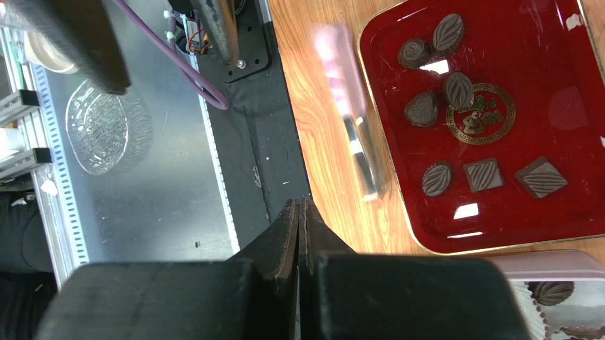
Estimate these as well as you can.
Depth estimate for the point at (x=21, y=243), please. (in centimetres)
67.7
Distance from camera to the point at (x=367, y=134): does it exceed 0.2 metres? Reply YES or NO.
YES
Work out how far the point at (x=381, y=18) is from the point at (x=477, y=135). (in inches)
5.6
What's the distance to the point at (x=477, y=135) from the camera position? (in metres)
0.279
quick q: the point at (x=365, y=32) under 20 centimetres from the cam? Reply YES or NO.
NO
